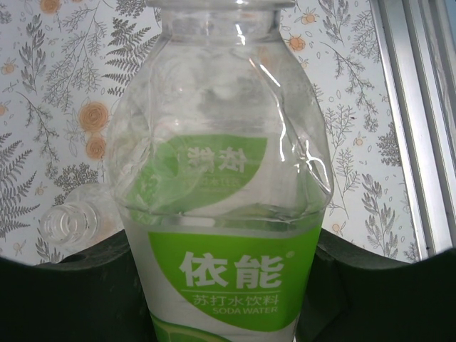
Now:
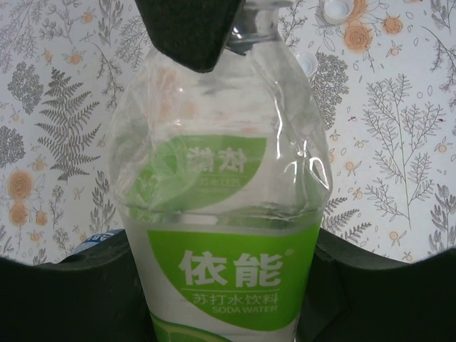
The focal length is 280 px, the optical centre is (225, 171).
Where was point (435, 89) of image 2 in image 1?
[342, 92]
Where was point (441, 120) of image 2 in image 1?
[353, 117]
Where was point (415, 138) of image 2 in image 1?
[336, 137]
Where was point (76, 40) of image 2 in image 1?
[0, 92]
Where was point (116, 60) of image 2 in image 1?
[45, 106]
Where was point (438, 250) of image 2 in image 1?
[375, 233]
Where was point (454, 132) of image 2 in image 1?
[365, 127]
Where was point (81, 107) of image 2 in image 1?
[12, 157]
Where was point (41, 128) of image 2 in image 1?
out of view
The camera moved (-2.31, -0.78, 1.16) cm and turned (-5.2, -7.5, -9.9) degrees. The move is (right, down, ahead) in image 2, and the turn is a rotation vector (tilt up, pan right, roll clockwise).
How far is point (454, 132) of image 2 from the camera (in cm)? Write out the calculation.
In image 1: (365, 127)
Lens distortion: small
Corrected for the turn = (365, 127) rotated by (5.2, 7.5, 9.9) degrees = (425, 127)
Shift in x = 425 - 454 = -29 px
Pixels from centre = 425 - 225 = 200 px
Depth = (focal length × move right - pixels from centre × move ahead) / shift = (280 × (-2.31) - 200 × 1.16) / (-29) = (-646.8 - 232) / (-29) = -878.8 / (-29) = 30.3 cm
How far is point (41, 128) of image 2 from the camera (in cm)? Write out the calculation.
In image 1: out of view, so can't triangulate
Depth by eye ≈ 38.6 cm
